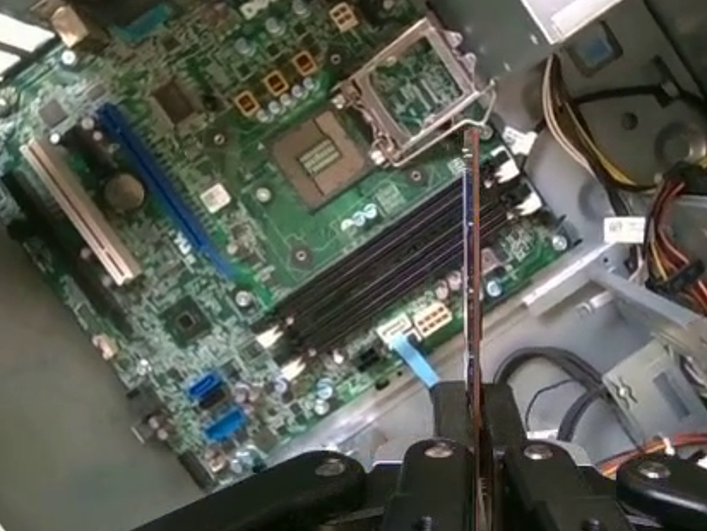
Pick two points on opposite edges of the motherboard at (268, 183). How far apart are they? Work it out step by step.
Physical size ≈ 24.8 cm
Endpoints: (73, 313), (461, 55)
Apparent size = √((461 − 73)² + (313 − 55)²) = 466 px
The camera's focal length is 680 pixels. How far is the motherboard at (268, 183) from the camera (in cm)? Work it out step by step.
Distance from the camera = focal length × physical size ÷ apparent size = 680 × 24.8 ÷ 466 = 36.2 cm
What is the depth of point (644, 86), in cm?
37.2
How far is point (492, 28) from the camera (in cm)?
27.4
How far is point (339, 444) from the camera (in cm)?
38.0
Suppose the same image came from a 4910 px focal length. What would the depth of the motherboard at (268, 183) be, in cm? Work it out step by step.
Distance from the camera = focal length × physical size ÷ apparent size = 4910 × 24.8 ÷ 466 = 261.3 cm
